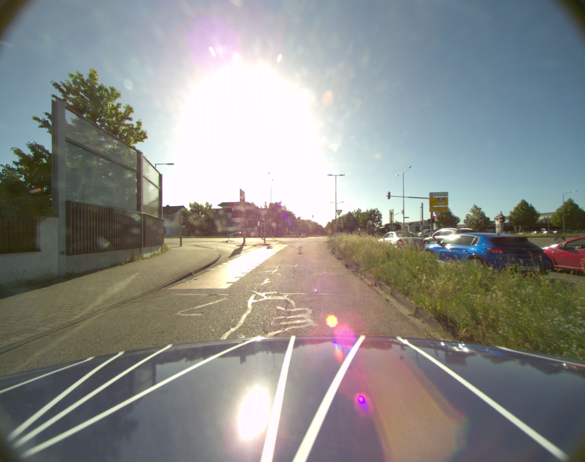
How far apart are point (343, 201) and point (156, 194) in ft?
138

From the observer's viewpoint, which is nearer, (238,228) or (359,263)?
(359,263)

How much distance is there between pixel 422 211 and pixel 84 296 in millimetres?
42493

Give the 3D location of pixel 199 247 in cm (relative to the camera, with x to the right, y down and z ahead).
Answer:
(-925, 142, 2024)

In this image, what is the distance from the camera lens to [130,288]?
6093 mm

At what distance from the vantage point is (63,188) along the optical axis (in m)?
6.64

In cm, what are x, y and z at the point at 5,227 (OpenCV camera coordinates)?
(-751, -16, 536)

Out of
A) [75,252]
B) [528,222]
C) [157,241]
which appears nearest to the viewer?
[75,252]

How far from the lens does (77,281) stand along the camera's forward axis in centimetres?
665

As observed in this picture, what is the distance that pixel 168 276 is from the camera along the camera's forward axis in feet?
25.0

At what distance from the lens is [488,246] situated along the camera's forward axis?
253 inches

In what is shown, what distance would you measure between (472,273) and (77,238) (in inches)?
460

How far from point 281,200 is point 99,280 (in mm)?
67228

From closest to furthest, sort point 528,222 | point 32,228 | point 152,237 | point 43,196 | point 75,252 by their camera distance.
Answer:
1. point 32,228
2. point 75,252
3. point 43,196
4. point 152,237
5. point 528,222

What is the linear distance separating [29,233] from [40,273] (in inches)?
46.8

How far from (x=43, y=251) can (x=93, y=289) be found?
1.89m

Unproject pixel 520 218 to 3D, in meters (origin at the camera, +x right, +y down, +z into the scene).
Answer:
(61.96, -4.02, 56.20)

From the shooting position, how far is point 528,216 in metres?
55.3

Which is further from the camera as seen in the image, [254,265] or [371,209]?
[371,209]

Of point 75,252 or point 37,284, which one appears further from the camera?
point 75,252

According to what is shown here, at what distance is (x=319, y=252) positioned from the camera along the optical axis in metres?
15.2

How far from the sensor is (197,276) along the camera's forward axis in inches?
324

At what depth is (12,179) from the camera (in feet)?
20.9
